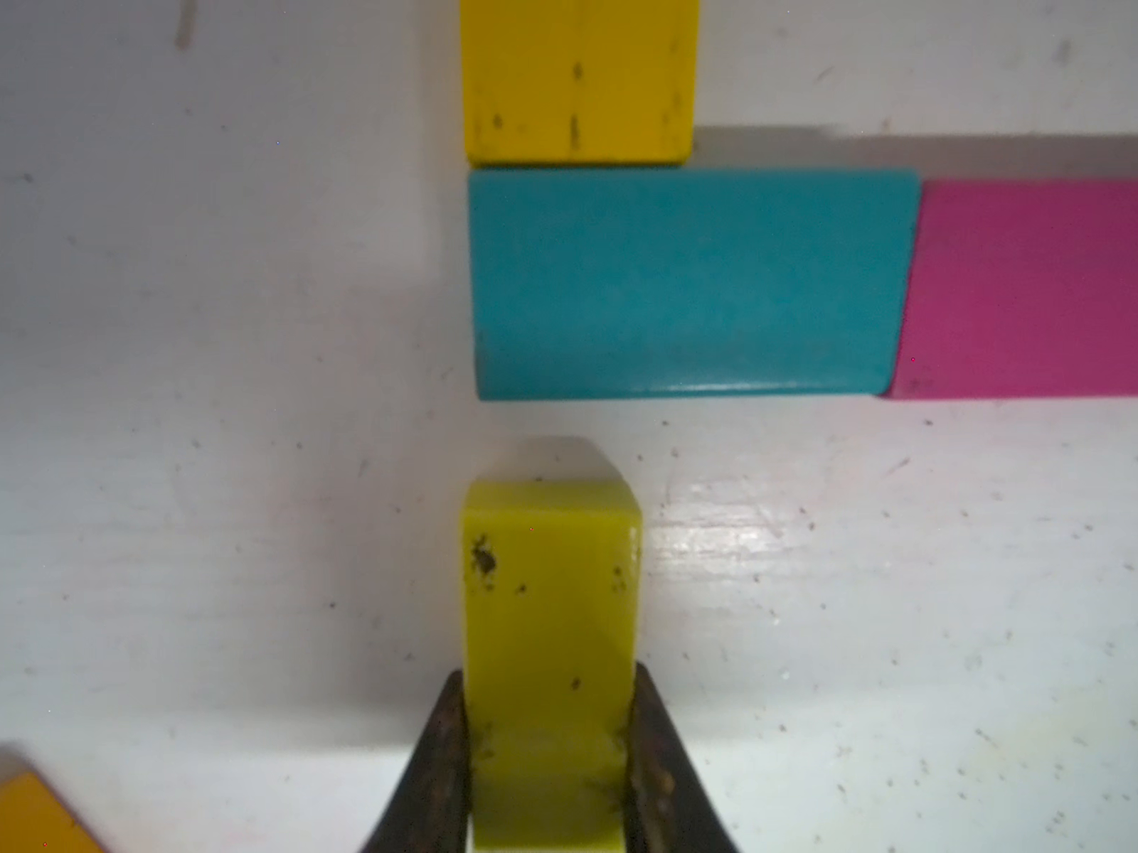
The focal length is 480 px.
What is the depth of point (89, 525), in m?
0.083
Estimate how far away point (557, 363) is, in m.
0.064
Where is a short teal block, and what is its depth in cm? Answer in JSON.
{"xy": [683, 285], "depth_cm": 6.2}
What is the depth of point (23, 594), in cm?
8.6
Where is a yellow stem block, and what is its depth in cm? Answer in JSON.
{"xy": [577, 80], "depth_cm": 5.8}
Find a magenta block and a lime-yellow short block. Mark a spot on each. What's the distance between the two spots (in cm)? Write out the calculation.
Magenta block: at (1067, 288), depth ~ 6.3 cm
Lime-yellow short block: at (550, 576), depth ~ 7.2 cm
Offset in the image plane ~ 7.8 cm
Depth offset = 7.2 - 6.3 = 0.9 cm
Total distance = sqrt(offset in the image plane**2 + depth offset**2) = sqrt(7.8**2 + 0.9**2) = 7.9 cm
